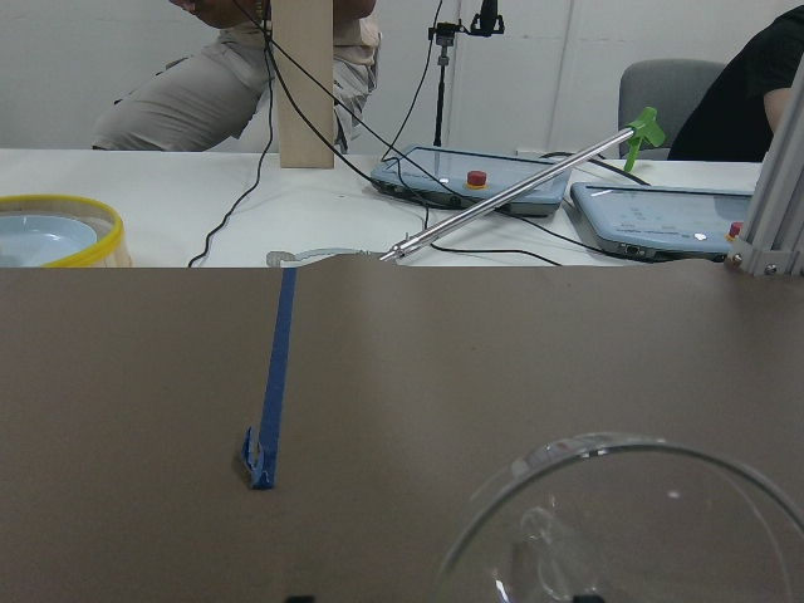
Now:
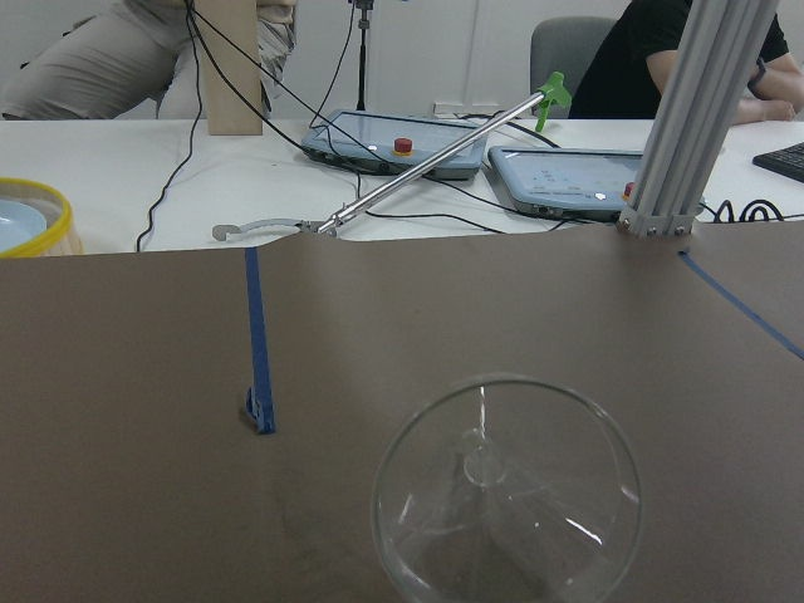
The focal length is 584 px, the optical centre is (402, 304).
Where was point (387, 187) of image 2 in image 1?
[456, 219]
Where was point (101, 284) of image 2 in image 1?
[120, 299]
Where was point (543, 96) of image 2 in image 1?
[633, 132]
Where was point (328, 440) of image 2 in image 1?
[339, 500]
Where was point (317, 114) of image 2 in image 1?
[390, 147]
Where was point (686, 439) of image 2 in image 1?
out of view
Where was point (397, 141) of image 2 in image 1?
[470, 173]
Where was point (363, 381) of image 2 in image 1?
[395, 428]
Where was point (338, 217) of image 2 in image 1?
[400, 249]
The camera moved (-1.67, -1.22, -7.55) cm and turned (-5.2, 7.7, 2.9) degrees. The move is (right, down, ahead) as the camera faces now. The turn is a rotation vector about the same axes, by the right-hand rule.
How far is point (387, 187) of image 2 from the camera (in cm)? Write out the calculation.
Same point in image 1: (456, 219)
Lens distortion: small
Without the rotation = (456, 219) rotated by (5.2, -7.7, -2.9) degrees = (372, 164)
Disparity in y = 164 - 187 = -23 px
Pixels from centre = 164 - 304 = -140 px
Depth = (focal length * move down - pixels from centre * move ahead) / disparity = (584 * (-1.22) - (-140) * (-7.55)) / (-23) = (-712.48 - 1057) / (-23) = -1769.48 / (-23) = 76.9 cm
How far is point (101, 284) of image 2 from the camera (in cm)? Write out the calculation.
Same point in image 1: (120, 299)
Lens distortion: small
Without the rotation = (120, 299) rotated by (5.2, -7.7, -2.9) degrees = (13, 261)
Disparity in x = 13 - 101 = -88 px
Pixels from centre = 13 - 402 = -389 px
Depth = (focal length * move right - pixels from centre * move ahead) / disparity = (584 * (-1.67) - (-389) * (-7.55)) / (-88) = (-975.28 - 2936.95) / (-88) = -3912.23 / (-88) = 44.5 cm
